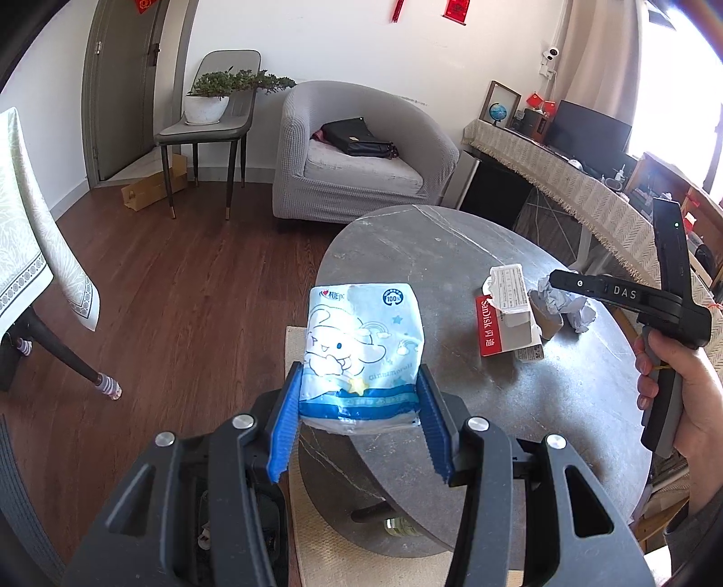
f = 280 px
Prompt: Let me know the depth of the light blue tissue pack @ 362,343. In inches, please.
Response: 4.9

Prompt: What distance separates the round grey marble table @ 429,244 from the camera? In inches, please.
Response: 12.3

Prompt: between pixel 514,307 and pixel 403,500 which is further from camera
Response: pixel 514,307

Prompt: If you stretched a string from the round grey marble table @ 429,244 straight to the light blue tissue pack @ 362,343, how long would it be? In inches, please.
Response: 8.7

